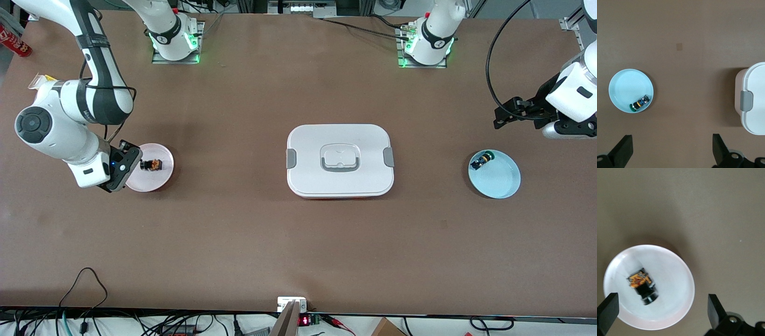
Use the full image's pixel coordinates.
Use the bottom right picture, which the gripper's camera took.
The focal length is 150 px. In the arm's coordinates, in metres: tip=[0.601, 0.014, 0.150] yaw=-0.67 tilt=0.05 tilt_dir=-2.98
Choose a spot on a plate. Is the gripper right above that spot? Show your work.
Plate: at (677, 277)
Where the gripper would land: (670, 261)
Error right in the picture ≈ 0.014 m
Error up in the picture ≈ -0.032 m
Picture right, in the arm's axes = (cos(yaw), sin(yaw)) = (cos(-0.67), sin(-0.67)) = (0.784, -0.621)
Picture up, in the arm's axes = (-sin(yaw), cos(yaw)) = (0.621, 0.784)
Move = error right × picture right + error up × picture up = 0.014 × (0.784, -0.621) + (-0.032) × (0.621, 0.784) = (-0.009, -0.034) m
Target = tip + move = (0.601, 0.014) + (-0.009, -0.034) = (0.592, -0.020) m
Length of the move = √((-0.009)² + (-0.034)²) = 0.035 m
Lined up (within 0.02 m)? 0.035 ≥ 0.02, so no
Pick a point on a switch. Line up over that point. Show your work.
Switch: at (642, 284)
Where the gripper would land: (670, 261)
Error right in the picture ≈ -0.054 m
Error up in the picture ≈ -0.039 m
Picture right, in the arm's axes = (cos(yaw), sin(yaw)) = (cos(-0.67), sin(-0.67)) = (0.784, -0.621)
Picture up, in the arm's axes = (-sin(yaw), cos(yaw)) = (0.621, 0.784)
Move = error right × picture right + error up × picture up = -0.054 × (0.784, -0.621) + (-0.039) × (0.621, 0.784) = (-0.067, 0.003) m
Target = tip + move = (0.601, 0.014) + (-0.067, 0.003) = (0.534, 0.017) m
Length of the move = √((-0.067)² + 0.003²) = 0.067 m
Lined up already (within 0.02 m)? 0.067 ≥ 0.02, so no
